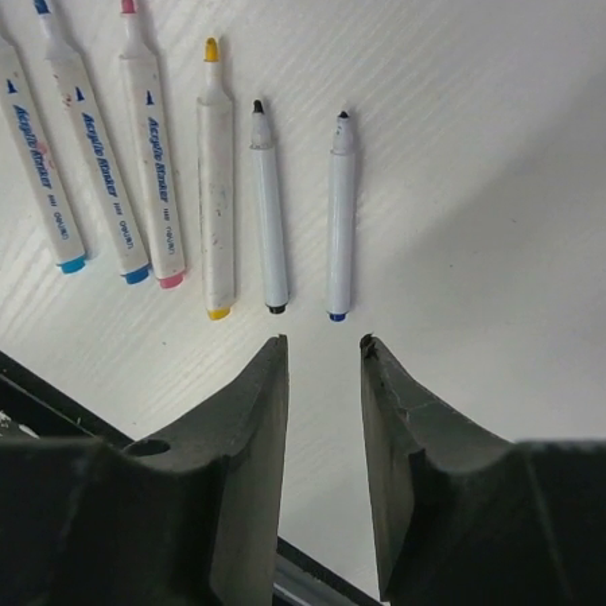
Laterally, the pink cap near (x=174, y=282) lies away from the gripper tips by 6.5 centimetres to the left.
Straight-line range from the fingertips to the white pen near (x=267, y=185): 7.2 centimetres.
The photo places the pink cap near (x=174, y=282) at a depth of 22.4 centimetres.
With the gripper as reference, the small blue plastic cap near (x=69, y=268) sits to the left.
